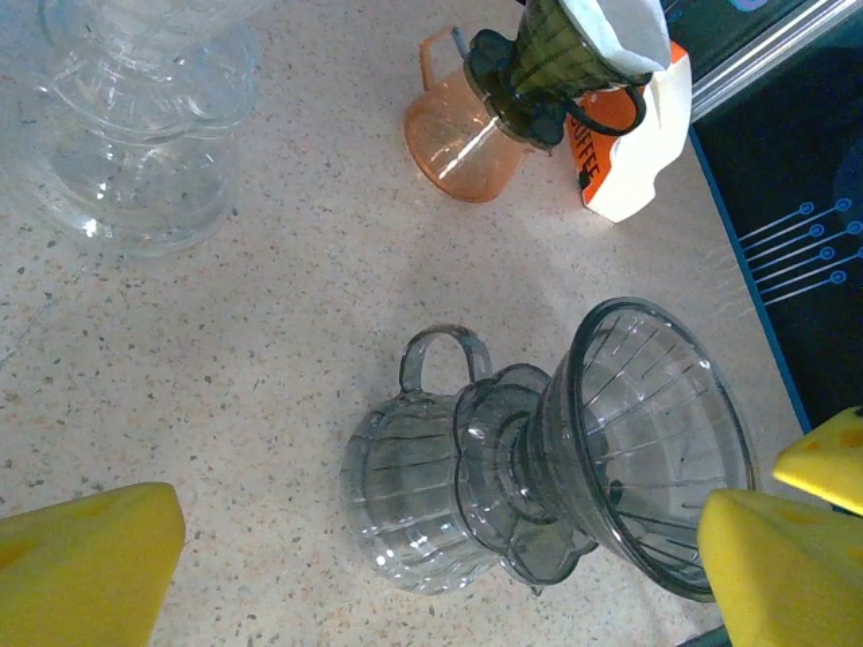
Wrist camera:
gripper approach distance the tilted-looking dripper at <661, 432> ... 4.5 inches.
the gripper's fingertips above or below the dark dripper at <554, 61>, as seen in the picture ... Below.
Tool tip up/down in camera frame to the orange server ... Up.
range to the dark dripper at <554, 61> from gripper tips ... 12.1 inches.
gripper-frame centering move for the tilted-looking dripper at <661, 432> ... 3.8 inches to the right and 2.8 inches down.
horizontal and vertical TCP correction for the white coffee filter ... 4.0 inches to the right and 3.5 inches up.
